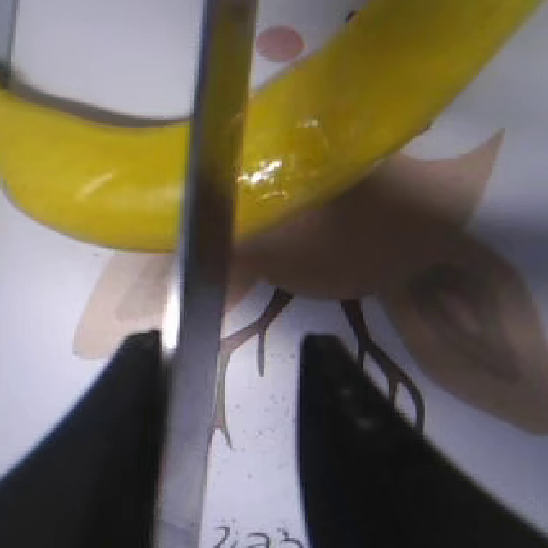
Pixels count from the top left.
Input: How far off is the banana @ (383, 59) from whoever took this picture in centimetres? Return JSON.
Output: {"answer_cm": 20.1}
Input: what's the in-plane offset to the banana @ (383, 59) from the tool tip's line
Give it in centimetres. Return JSON. Count left and down as positive.
Output: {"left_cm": -3.8, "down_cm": -3.2}
